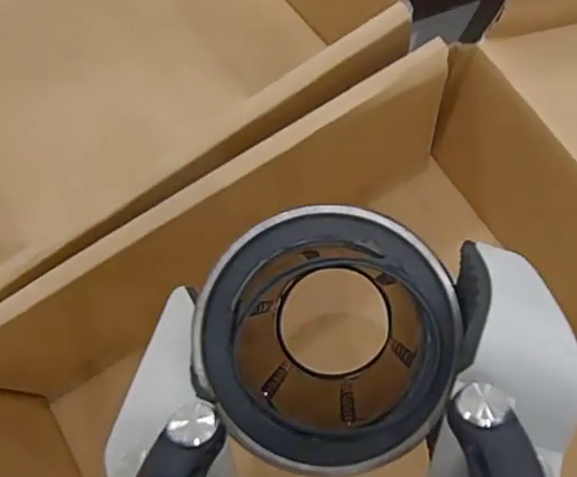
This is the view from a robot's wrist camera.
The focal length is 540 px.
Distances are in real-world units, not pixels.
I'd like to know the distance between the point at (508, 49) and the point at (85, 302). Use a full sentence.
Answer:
The direct distance between the point at (508, 49) and the point at (85, 302) works out to 17.7cm.
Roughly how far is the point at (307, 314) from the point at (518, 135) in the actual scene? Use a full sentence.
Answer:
Going straight from the point at (307, 314) to the point at (518, 135) covers 11.2cm.
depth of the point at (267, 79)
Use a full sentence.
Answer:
The point at (267, 79) has a depth from the camera of 27.7cm.
